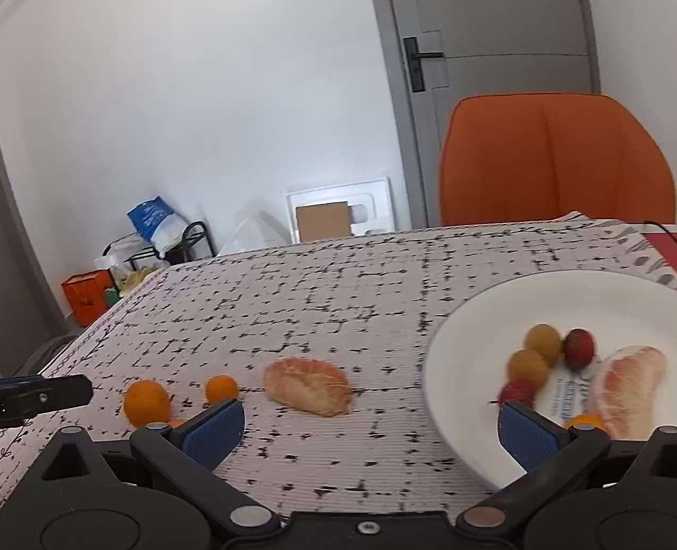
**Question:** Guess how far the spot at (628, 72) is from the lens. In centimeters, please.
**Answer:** 98.5 centimeters, roughly.

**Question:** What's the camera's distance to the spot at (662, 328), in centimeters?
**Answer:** 20.0 centimeters.

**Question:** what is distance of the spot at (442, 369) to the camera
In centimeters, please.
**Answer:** Roughly 21.0 centimeters.

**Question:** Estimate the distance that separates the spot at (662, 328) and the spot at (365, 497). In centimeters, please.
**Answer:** Around 22.0 centimeters.

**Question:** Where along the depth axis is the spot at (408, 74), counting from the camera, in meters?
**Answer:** The depth is 1.440 meters.

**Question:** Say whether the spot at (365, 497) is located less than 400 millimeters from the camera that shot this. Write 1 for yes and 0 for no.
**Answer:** 1

